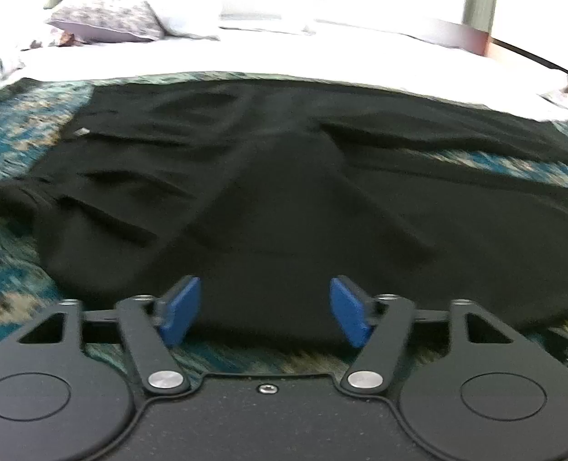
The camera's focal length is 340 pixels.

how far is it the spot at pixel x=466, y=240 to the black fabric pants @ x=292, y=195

158 millimeters

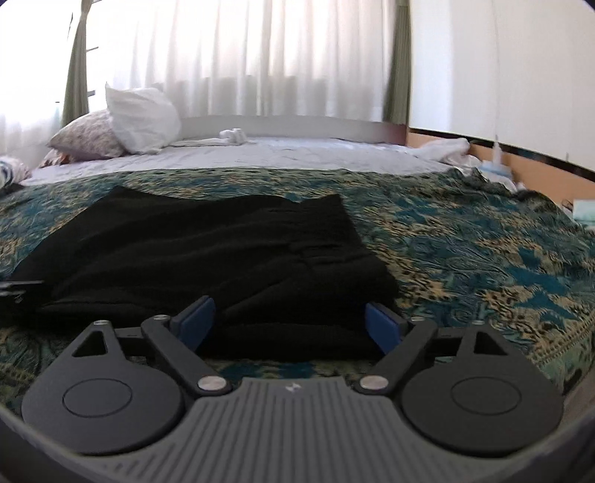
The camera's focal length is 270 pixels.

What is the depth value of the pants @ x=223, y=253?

202 millimeters

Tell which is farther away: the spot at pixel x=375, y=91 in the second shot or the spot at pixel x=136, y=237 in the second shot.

the spot at pixel x=375, y=91 in the second shot

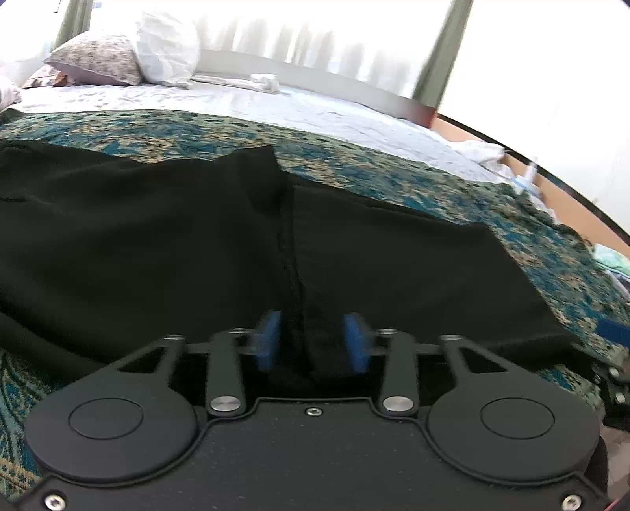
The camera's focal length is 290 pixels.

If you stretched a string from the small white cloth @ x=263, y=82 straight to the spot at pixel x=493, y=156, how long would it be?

1040 millimeters

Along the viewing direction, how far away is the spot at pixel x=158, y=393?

58 millimeters

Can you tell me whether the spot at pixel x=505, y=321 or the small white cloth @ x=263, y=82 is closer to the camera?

the spot at pixel x=505, y=321

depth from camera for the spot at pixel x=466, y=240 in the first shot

267 millimeters

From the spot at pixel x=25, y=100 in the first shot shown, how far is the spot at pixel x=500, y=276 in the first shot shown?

738 millimeters

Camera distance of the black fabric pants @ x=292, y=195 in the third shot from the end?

284 millimeters

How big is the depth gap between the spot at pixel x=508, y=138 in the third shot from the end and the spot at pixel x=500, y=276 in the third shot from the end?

253 millimeters

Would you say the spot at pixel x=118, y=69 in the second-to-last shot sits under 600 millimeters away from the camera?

no

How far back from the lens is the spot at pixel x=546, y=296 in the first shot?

219 millimeters

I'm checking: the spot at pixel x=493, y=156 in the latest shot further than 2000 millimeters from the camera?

no

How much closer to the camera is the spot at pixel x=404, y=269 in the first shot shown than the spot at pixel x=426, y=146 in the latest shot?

703 millimeters

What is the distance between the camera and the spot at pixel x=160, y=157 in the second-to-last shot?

896 millimeters

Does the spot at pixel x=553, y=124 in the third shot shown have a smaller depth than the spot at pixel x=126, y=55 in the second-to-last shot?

yes

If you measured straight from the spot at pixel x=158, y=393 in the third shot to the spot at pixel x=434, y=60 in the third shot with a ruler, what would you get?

2088 millimeters

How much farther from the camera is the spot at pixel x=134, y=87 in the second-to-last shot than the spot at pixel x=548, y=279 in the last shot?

1071 millimeters

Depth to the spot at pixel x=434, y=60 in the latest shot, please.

1518 millimeters

